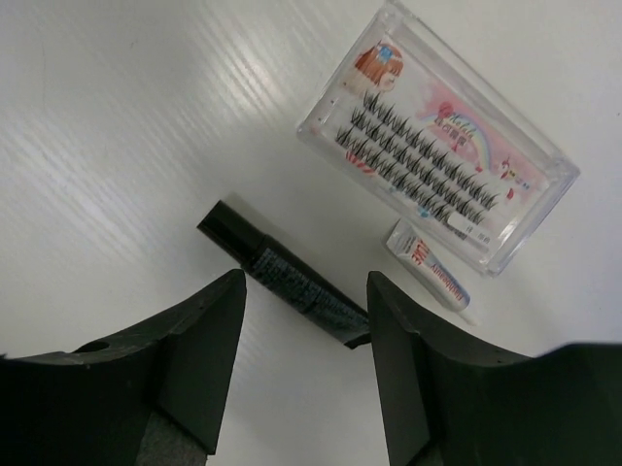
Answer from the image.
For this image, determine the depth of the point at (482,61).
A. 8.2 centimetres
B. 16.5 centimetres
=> B.
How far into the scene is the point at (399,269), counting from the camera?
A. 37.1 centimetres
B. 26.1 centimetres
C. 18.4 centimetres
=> C.
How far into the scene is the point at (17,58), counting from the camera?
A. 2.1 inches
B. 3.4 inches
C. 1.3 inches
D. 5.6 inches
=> D.
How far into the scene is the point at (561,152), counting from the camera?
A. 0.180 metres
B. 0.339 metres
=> A.
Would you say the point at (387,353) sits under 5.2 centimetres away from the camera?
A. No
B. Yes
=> A.
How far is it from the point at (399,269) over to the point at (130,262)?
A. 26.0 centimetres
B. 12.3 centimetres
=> B.
